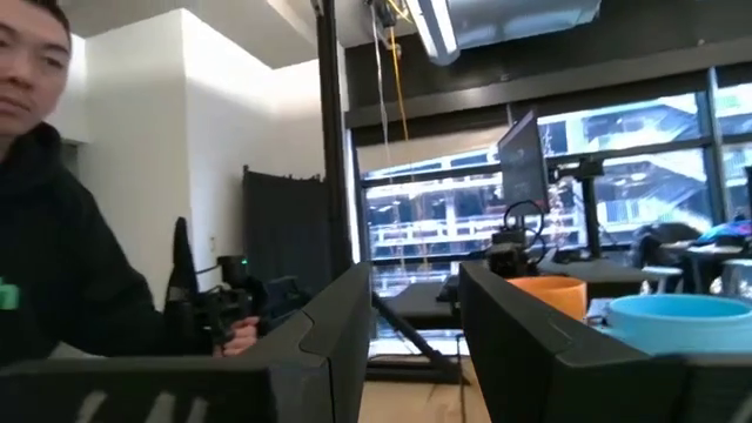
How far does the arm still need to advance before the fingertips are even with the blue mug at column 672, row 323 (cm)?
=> About 11.2cm.
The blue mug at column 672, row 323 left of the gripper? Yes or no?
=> No.
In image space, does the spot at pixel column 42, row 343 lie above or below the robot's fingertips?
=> Below.
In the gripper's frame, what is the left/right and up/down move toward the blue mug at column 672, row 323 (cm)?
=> Right 18.0cm, down 10.0cm.
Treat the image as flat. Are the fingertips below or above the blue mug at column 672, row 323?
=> Above.
